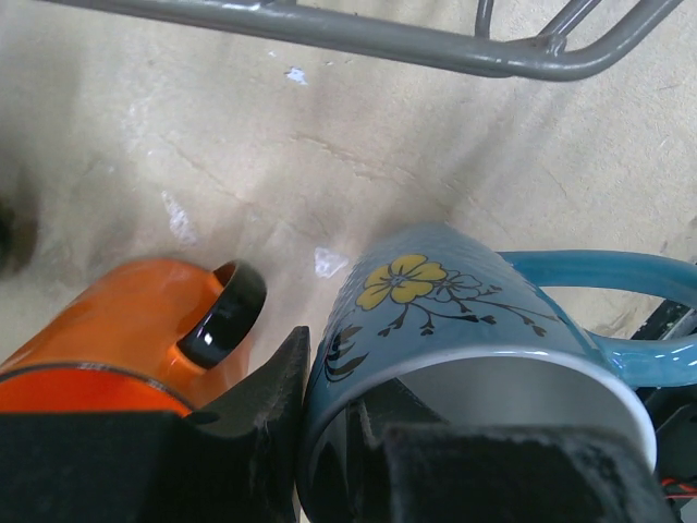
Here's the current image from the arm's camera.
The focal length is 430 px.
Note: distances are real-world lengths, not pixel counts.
est. distance the spot at <363, 390> to the spot at <215, 201>: 5 inches
estimated depth of the spot at <514, 339>: 3 inches
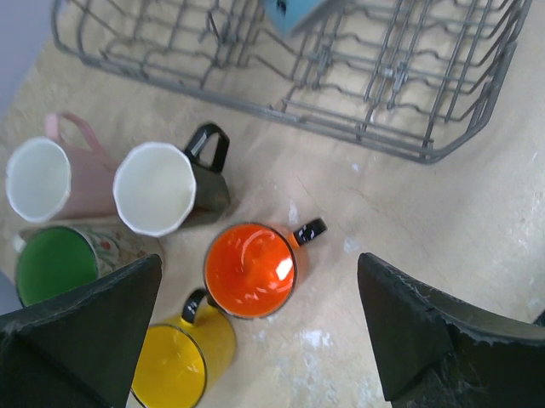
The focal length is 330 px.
est. distance the spot at <481, 286> to the spot at <8, 218>: 25 inches
estimated depth of the spot at <8, 218>: 19 inches
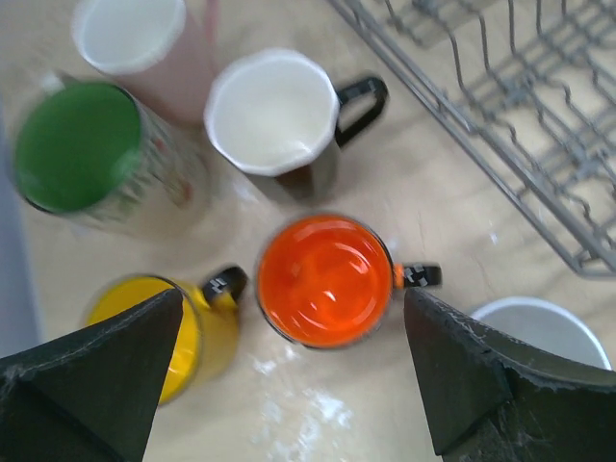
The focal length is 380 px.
est. distance the spot at <405, 188> to the spot at <266, 259>: 6 inches
estimated depth of the spot at <119, 139>: 11 inches
